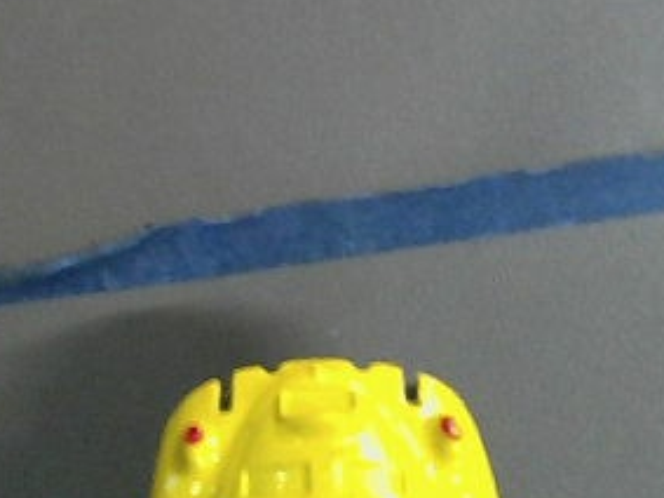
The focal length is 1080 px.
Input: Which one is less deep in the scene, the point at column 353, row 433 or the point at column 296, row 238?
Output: The point at column 353, row 433
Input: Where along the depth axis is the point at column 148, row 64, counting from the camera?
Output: 16.9 cm
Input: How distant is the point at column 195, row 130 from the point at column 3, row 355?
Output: 4.8 cm
